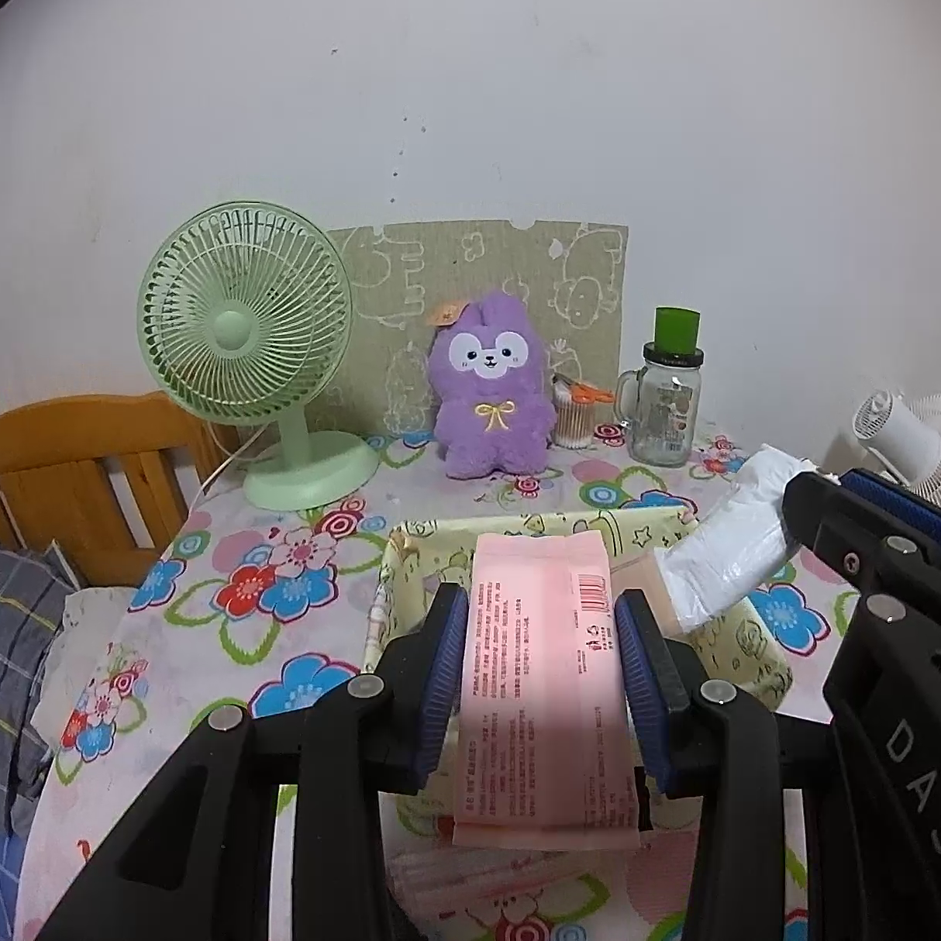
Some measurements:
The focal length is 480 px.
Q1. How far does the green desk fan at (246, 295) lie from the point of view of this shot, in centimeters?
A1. Roughly 32.7 cm from the viewpoint.

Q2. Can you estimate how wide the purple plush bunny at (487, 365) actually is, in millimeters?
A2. 125 mm

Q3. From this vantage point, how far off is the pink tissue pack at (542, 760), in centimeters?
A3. Its depth is about 9.0 cm.

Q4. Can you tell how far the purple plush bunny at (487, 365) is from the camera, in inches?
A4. 20.6 in from the camera.

